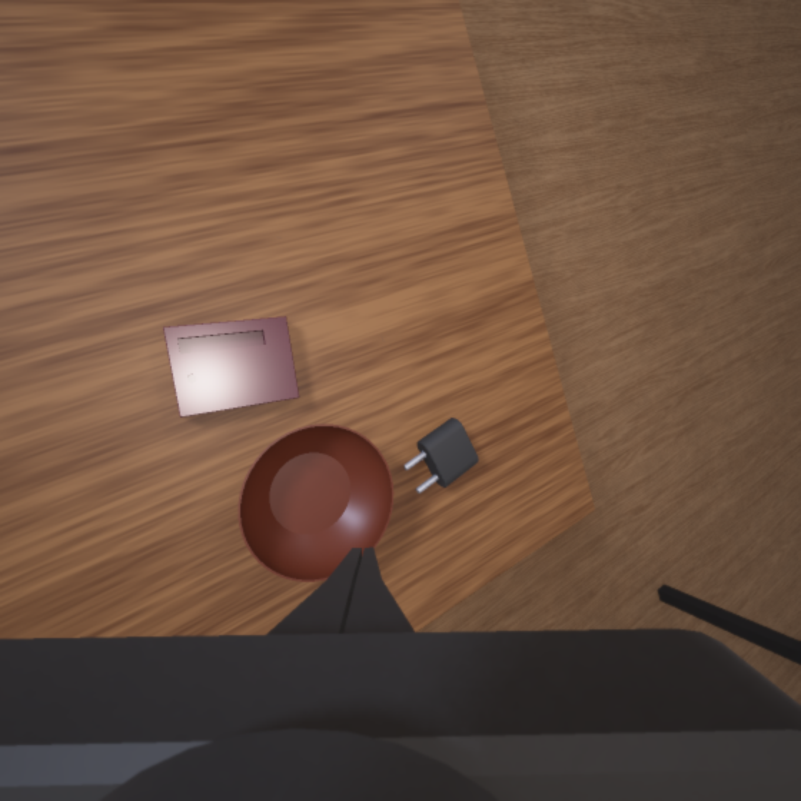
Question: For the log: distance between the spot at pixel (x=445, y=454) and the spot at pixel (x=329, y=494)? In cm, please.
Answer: about 8.1cm

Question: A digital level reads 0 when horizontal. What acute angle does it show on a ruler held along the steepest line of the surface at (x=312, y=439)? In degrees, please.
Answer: about 46 degrees

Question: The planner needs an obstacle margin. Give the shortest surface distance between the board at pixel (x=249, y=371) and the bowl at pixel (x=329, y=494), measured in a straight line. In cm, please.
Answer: about 2.1cm

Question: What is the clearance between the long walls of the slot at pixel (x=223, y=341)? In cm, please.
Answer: about 0.8cm

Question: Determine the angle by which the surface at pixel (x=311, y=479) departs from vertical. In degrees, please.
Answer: about 90 degrees

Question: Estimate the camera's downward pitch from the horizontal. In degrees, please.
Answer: about 65 degrees

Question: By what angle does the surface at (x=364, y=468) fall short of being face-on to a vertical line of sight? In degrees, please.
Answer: about 45 degrees

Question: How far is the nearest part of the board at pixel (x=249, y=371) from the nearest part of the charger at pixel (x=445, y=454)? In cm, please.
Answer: about 8.3cm

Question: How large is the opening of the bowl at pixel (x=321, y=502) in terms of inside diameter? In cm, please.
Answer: about 8.6cm

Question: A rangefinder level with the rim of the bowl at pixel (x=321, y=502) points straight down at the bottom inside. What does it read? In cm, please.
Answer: about 2.3cm

